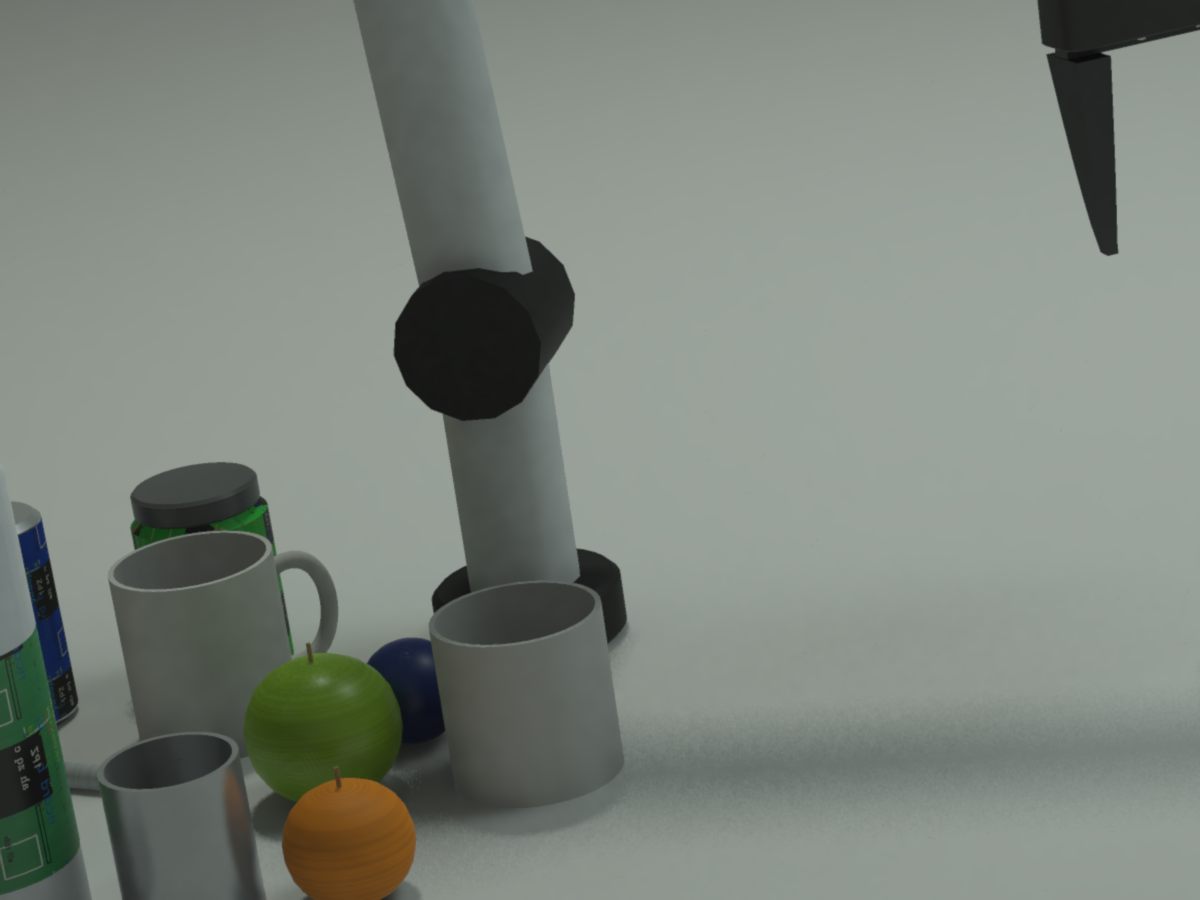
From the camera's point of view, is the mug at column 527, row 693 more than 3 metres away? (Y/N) N
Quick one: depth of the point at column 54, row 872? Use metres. 1.6 metres
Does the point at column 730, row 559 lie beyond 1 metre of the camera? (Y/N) Y
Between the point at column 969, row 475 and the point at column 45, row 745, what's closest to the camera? the point at column 45, row 745
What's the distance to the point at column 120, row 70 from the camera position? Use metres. 3.7 metres
